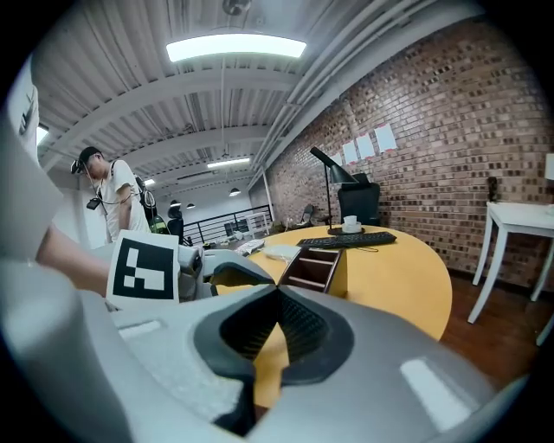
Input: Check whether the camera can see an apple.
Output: no
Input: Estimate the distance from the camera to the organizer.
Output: about 0.26 m
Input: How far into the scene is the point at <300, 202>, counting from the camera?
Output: about 3.25 m
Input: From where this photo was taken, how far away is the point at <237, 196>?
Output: about 4.78 m
